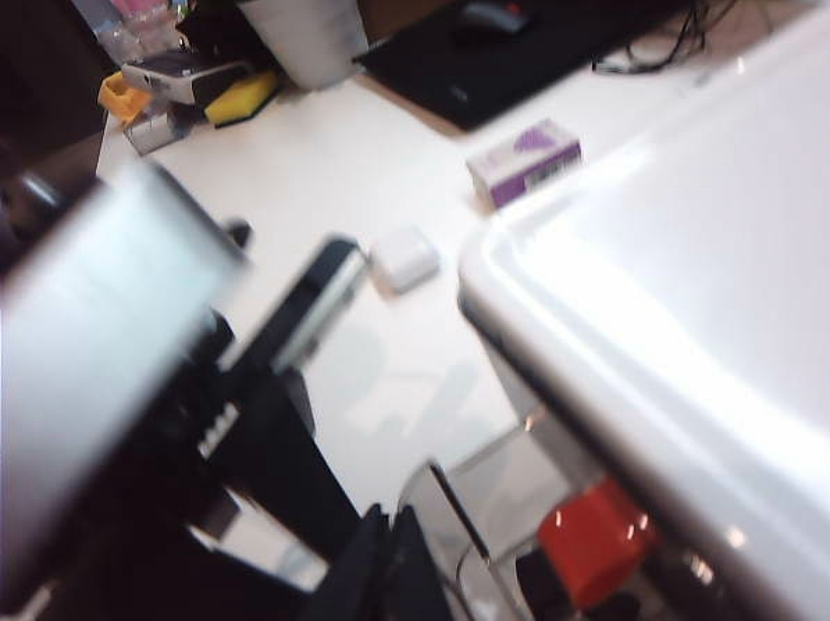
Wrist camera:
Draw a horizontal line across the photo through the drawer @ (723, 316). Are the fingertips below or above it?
Below.
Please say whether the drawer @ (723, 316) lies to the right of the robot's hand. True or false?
True.
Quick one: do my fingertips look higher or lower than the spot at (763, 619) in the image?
Higher.
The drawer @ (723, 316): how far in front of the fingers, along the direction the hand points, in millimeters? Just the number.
30
